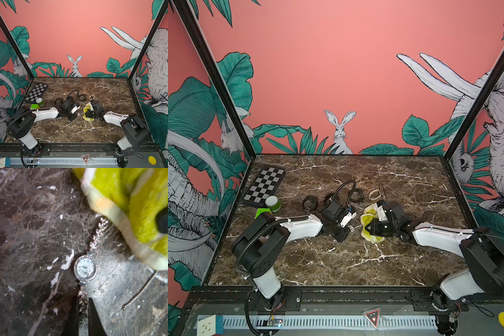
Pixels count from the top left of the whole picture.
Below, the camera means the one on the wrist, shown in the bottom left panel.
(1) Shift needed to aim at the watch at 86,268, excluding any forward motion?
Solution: 0.3 centimetres to the right; 2.7 centimetres up
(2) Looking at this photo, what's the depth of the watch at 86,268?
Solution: 9.9 centimetres
